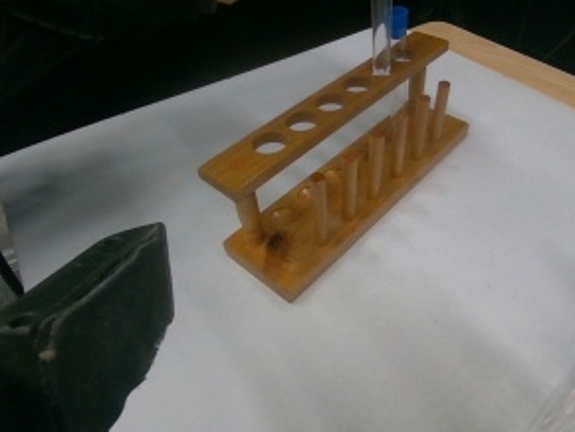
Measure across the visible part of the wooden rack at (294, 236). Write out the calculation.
Physical size ≈ 20.9 cm
Edge pixels: (224, 247), (446, 103)
Size in the image = √((446 - 224)² + (247 - 103)²) = 265 px
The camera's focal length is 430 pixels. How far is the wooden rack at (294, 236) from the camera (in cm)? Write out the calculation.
Distance from the camera = focal length × physical size / size in the image = 430 × 20.9 / 265 = 33.9 cm
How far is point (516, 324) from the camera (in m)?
0.270
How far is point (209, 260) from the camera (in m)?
0.316
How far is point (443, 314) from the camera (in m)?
0.278
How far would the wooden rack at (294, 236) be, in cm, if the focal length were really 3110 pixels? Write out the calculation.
Distance from the camera = focal length × physical size / size in the image = 3110 × 20.9 / 265 = 245.3 cm
